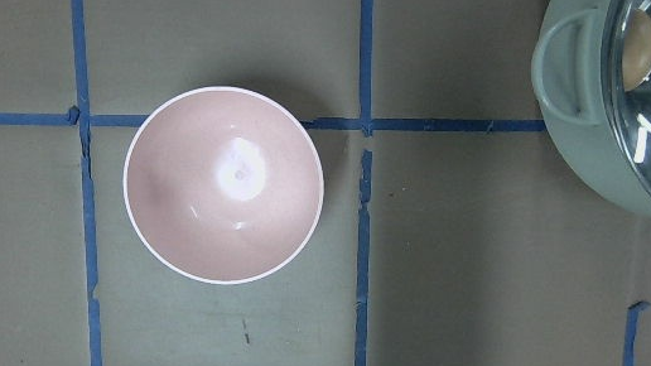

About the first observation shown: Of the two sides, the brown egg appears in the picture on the right.
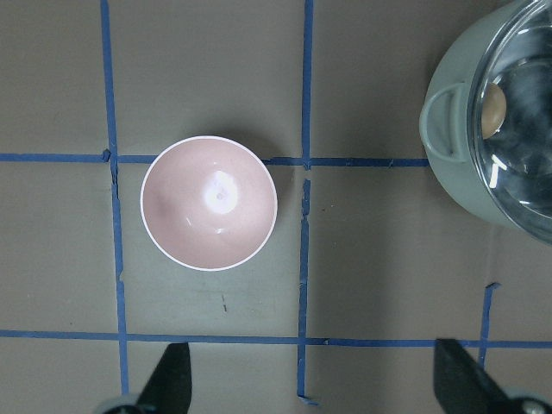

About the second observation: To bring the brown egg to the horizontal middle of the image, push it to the left.
